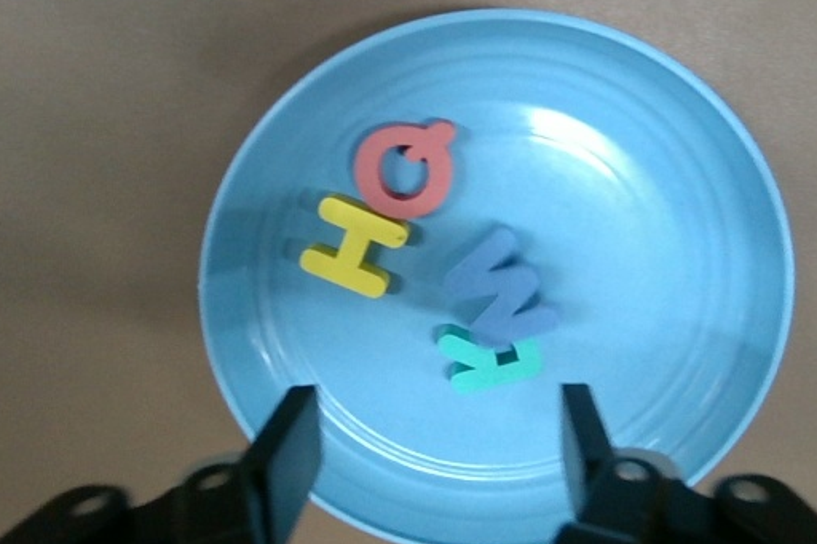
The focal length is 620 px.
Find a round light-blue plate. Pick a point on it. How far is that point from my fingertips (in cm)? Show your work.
Where the fingertips would meet: pixel (440, 407), depth ≈ 16.4 cm
Round light-blue plate: pixel (685, 165), depth ≈ 21.1 cm
Forward = object depth − fingertip depth = 21.1 − 16.4 = 4.7 cm
Right of the fingertips ≈ 8.1 cm
Down from the fingertips ≈ -6.6 cm
Total distance = √(forward² + right² + down²) = √(4.7² + 8.1² + (-6.6)²) = 11.5 cm
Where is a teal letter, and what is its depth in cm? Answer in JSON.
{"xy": [492, 359], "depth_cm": 22.4}
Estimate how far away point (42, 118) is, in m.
0.209
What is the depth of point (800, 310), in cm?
23.4
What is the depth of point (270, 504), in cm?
11.7
